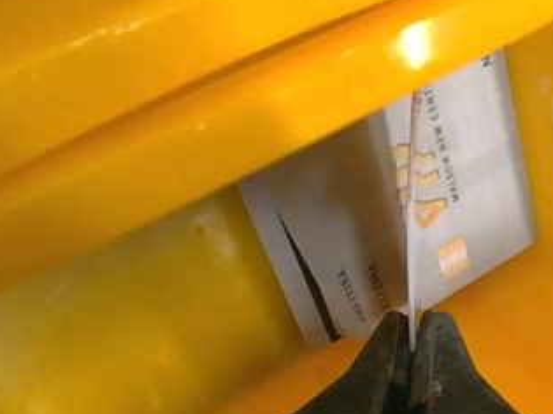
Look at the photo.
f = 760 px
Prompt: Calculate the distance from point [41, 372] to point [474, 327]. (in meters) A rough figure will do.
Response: 0.10

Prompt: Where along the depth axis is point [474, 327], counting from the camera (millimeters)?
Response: 191

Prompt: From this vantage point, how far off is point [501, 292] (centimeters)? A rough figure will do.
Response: 20

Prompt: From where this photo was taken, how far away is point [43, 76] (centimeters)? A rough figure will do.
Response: 8

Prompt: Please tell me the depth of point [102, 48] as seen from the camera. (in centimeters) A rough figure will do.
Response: 8

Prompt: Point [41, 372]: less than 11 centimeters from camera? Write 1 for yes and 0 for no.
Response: 0

